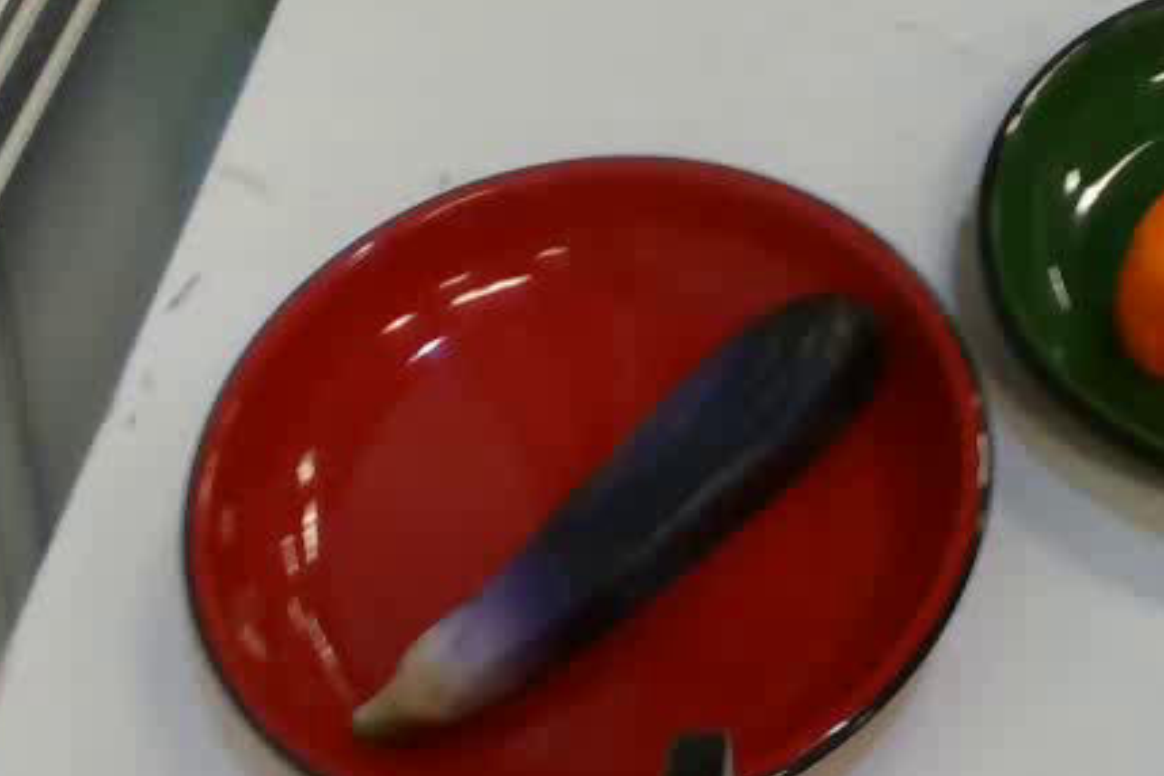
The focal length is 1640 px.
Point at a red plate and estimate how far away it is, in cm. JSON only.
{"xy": [470, 359], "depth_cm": 56.2}
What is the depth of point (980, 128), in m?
0.607
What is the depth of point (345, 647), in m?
0.508
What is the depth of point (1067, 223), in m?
0.574
